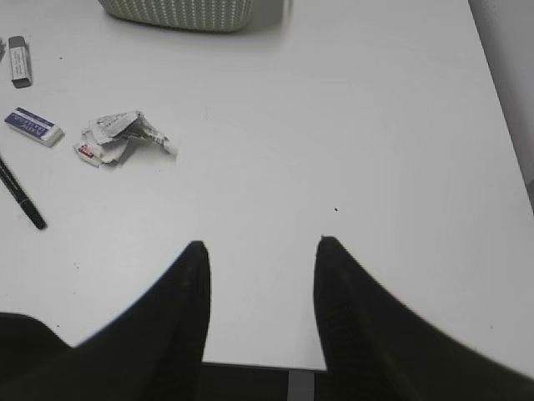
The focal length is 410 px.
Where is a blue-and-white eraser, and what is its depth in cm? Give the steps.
Location: (27, 123)
Edges: (9, 114), (58, 138)
Span in the image = √((58 − 9)² + (138 − 114)²) = 55 px
Physical span ≈ 5.0 cm
Depth = focal length × physical span ÷ span in the image = 410 × 5.0 ÷ 55 = 37.3 cm
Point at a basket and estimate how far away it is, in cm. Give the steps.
Location: (215, 16)
Edges: (113, 15), (250, 15)
Span in the image = 250 − 113 = 137 px
Physical span ≈ 15.2 cm
Depth = focal length × physical span ÷ span in the image = 410 × 15.2 ÷ 137 = 45.5 cm
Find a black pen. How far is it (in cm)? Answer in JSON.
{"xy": [21, 198], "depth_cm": 34.0}
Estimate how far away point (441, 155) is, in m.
0.41
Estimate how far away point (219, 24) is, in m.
0.45
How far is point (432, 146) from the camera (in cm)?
41.1
